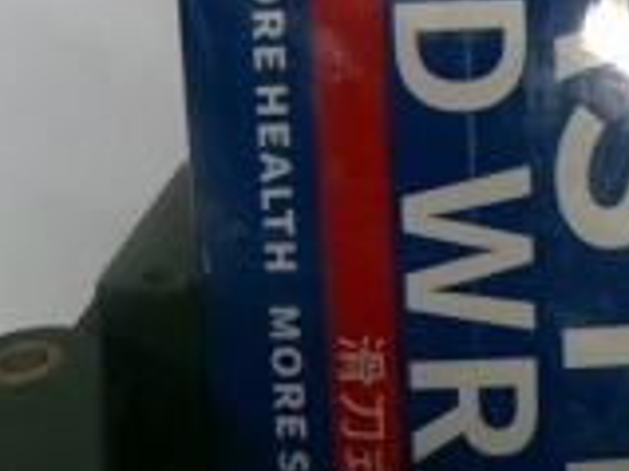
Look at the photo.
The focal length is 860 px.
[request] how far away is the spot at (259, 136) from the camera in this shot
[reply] Roughly 7.0 centimeters
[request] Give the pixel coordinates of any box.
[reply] (504, 180)
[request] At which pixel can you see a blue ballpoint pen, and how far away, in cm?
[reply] No blue ballpoint pen in view, so I can't say.
